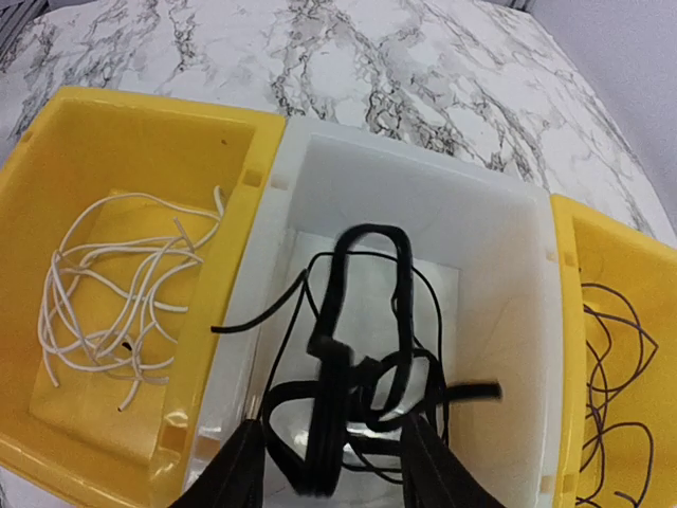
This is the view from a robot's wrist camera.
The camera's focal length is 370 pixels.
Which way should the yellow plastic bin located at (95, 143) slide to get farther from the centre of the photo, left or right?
Left
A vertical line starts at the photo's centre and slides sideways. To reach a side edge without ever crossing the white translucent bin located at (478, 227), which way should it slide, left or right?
Left
